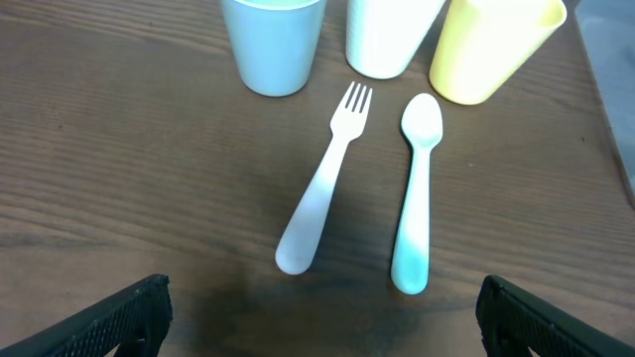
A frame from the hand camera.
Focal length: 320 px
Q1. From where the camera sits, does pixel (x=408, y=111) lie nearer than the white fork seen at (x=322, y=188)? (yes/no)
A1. No

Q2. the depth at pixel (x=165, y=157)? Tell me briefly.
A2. About 0.222 metres.

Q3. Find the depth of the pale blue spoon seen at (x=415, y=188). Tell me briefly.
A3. Close to 0.224 metres.

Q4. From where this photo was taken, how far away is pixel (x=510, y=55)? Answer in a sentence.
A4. It's roughly 0.225 metres from the lens.

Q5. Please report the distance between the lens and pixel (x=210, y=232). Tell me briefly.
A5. Maybe 0.198 metres.

